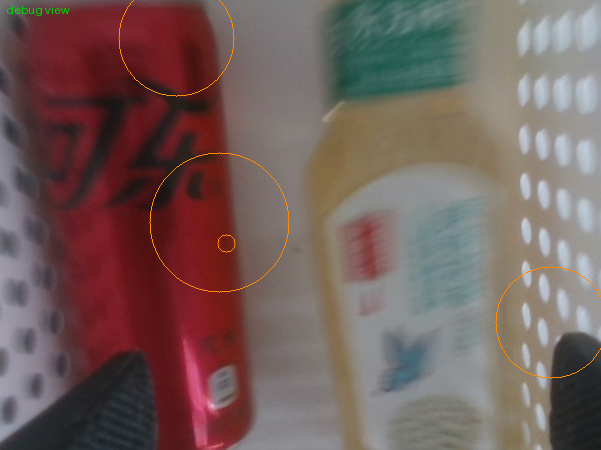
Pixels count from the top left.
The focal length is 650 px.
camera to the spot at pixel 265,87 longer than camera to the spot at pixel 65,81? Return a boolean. True
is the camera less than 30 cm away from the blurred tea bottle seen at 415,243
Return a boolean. True
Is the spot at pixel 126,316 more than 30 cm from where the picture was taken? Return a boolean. False
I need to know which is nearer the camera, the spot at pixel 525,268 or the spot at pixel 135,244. The spot at pixel 135,244.
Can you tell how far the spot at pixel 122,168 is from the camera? 19.4 cm.
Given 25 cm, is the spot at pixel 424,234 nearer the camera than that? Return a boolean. True
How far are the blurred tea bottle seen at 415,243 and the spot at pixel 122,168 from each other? 8.8 cm.
